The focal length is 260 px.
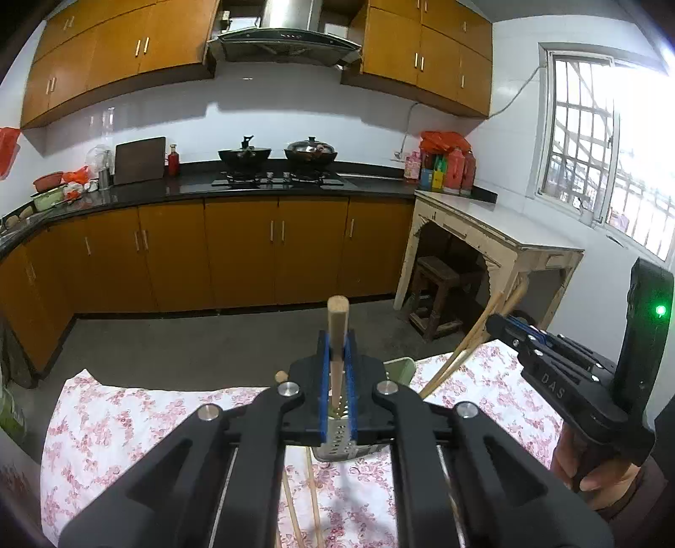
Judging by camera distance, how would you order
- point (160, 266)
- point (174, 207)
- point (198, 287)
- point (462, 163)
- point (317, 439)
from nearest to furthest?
point (317, 439) < point (174, 207) < point (160, 266) < point (198, 287) < point (462, 163)

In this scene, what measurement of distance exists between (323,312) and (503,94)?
215.2 centimetres

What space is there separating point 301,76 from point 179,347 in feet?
6.155

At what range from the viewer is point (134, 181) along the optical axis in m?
1.295

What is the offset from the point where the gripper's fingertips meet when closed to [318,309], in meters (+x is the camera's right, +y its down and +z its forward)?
(-0.117, 0.185, 1.542)

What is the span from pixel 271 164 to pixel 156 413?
5.311 feet

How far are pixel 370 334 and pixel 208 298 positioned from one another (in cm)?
98.2

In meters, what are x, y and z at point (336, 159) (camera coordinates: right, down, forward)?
(0.001, -0.845, 1.770)

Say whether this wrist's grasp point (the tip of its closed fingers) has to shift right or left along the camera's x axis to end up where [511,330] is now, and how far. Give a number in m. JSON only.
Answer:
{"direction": "right", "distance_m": 0.139}

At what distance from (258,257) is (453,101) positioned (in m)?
1.716

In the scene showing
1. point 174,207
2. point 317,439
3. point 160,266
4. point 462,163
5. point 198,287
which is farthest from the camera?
point 462,163

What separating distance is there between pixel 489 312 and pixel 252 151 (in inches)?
52.93

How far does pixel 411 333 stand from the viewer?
1.511 metres

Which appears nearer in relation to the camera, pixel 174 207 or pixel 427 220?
pixel 174 207

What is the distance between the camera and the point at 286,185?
4.229 feet

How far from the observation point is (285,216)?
1.307 meters

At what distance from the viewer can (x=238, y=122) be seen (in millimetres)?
1431

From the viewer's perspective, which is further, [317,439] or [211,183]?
[211,183]

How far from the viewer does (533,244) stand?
0.776m

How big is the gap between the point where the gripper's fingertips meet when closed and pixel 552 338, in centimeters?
18.0

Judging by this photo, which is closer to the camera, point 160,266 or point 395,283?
point 160,266

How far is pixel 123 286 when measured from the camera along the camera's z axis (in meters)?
1.158

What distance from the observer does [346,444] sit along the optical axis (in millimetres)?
278

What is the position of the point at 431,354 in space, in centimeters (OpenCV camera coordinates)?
(53.4, 44.8, 134.8)

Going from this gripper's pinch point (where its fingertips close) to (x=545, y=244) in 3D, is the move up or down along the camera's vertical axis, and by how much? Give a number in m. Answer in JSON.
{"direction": "up", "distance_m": 0.166}

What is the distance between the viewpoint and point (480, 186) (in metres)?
1.790

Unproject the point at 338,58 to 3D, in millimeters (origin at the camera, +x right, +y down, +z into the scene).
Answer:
(14, -1391, 1234)
